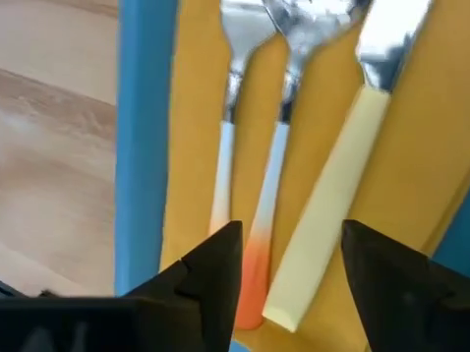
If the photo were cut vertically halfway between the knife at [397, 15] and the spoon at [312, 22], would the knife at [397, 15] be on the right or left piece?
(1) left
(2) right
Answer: (2)
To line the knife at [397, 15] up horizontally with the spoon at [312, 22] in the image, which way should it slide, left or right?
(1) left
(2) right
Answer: (1)
